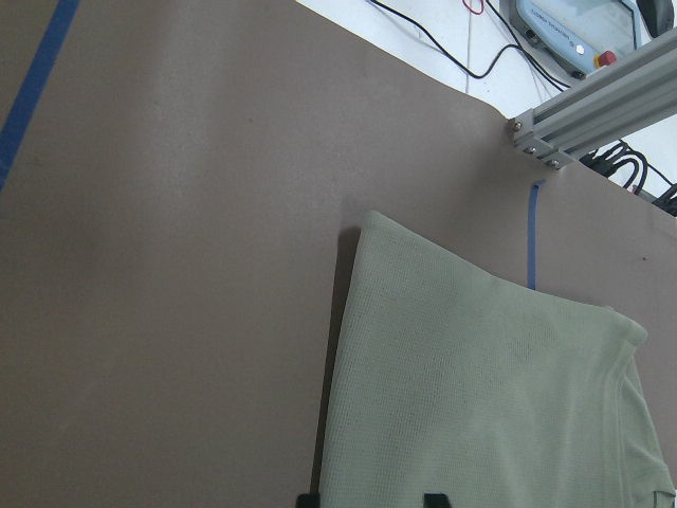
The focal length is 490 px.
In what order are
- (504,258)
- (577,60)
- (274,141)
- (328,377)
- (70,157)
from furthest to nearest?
1. (577,60)
2. (504,258)
3. (274,141)
4. (328,377)
5. (70,157)

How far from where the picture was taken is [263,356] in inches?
11.68

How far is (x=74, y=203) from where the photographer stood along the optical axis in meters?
0.26

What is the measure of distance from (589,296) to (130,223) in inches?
16.41

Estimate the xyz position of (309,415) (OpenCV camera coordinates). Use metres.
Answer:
(-0.018, 0.097, 0.302)

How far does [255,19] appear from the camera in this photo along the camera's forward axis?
1.158 ft

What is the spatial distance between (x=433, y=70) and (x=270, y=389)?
0.47 m

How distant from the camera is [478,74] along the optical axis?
2.128 ft

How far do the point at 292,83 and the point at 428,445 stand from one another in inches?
10.77

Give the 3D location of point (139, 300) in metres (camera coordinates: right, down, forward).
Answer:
(-0.109, 0.024, 0.268)

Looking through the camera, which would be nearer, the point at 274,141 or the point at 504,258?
the point at 274,141

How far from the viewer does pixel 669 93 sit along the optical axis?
37.1cm

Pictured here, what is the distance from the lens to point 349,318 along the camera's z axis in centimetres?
33.1

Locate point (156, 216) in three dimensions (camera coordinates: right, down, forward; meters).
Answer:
(-0.105, -0.023, 0.284)

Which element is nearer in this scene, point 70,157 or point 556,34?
point 70,157

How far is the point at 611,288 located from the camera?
1.643ft

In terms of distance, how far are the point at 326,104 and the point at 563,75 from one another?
1.794 feet

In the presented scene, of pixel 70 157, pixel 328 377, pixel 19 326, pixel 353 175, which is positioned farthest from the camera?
pixel 353 175

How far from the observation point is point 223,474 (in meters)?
0.27

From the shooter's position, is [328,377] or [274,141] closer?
[328,377]

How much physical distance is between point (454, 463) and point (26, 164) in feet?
1.06

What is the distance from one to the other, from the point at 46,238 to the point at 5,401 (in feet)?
0.27

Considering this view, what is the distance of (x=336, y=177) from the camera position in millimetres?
357
